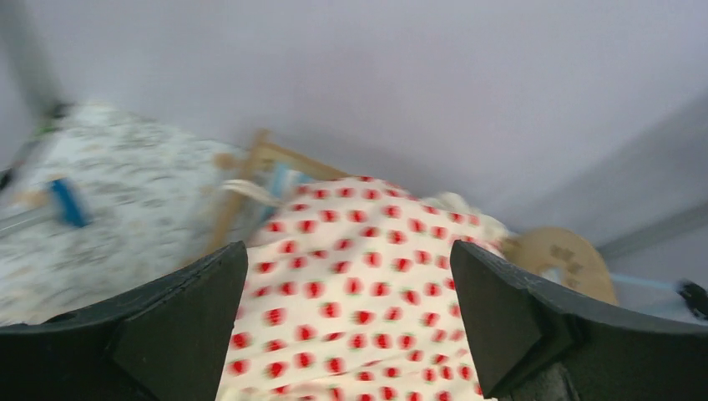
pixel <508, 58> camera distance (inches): 18.5
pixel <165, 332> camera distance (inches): 3.3
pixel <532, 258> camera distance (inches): 23.9
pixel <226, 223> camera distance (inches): 17.0
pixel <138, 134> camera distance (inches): 23.2
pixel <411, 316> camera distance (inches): 15.7
